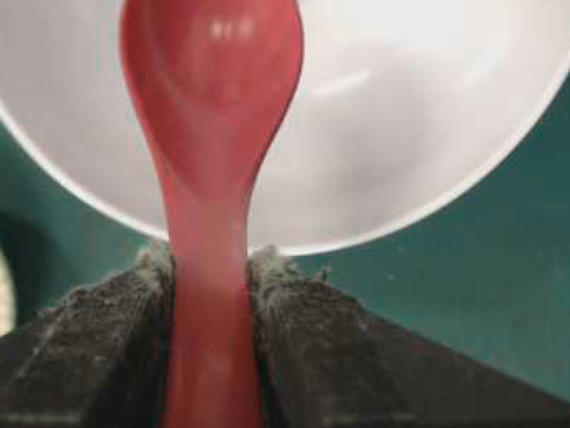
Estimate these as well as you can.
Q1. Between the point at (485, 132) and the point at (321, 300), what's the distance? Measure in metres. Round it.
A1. 0.14

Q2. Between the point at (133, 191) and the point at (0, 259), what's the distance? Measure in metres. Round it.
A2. 0.06

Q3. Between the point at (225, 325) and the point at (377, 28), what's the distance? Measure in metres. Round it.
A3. 0.18

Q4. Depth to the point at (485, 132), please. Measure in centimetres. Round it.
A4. 26

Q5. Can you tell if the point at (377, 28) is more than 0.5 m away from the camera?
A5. Nope.

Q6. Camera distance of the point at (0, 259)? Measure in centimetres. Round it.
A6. 30

